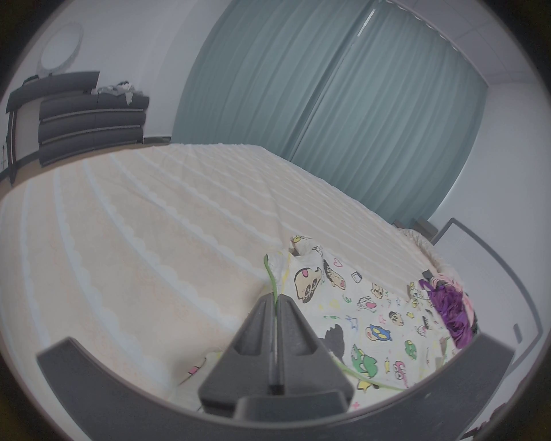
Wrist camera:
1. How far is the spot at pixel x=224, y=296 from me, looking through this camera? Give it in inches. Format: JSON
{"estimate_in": 6.0}
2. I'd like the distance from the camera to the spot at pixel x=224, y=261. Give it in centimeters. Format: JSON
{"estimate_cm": 18.9}
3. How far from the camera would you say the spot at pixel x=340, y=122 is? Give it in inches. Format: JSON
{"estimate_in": 44.6}
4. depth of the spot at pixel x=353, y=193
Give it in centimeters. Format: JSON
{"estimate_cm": 137.0}
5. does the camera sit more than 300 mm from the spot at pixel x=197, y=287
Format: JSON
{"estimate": false}
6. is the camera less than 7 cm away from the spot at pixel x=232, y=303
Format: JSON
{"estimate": false}
